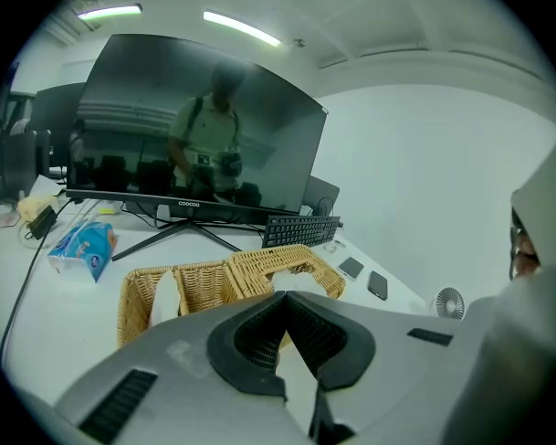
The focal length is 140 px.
### Which object lies further away from the lens, the spot at (402, 223) or the spot at (315, 337)?
The spot at (402, 223).

### Which object lies further away from the lens, the spot at (366, 277) or the spot at (235, 131)?
The spot at (366, 277).

### Which object lies further away from the lens, the spot at (402, 267) or the spot at (226, 167)?
The spot at (402, 267).

